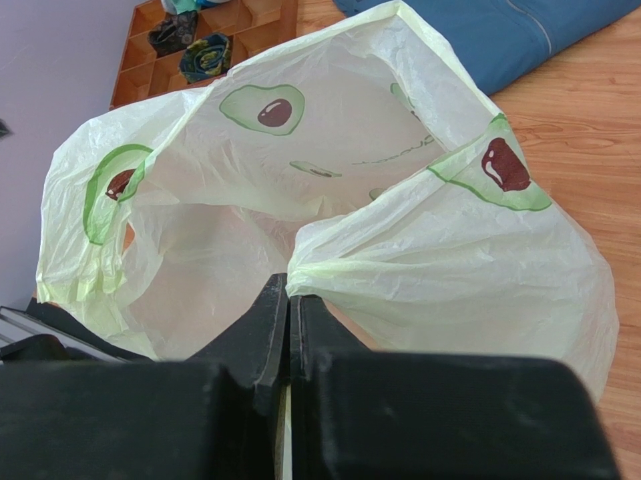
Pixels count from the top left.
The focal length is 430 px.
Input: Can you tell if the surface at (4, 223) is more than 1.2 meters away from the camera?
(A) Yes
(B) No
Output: B
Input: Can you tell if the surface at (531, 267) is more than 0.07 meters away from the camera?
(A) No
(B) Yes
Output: B
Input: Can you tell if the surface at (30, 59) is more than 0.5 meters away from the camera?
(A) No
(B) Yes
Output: B
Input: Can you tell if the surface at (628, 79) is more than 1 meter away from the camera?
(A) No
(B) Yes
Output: A
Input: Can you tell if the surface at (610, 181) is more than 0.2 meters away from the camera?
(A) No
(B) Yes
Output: B
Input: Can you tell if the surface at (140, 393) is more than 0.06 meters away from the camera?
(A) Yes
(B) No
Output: B
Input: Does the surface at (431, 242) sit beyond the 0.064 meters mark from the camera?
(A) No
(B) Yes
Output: B
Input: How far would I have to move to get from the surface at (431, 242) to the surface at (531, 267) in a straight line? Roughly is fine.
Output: 0.04 meters
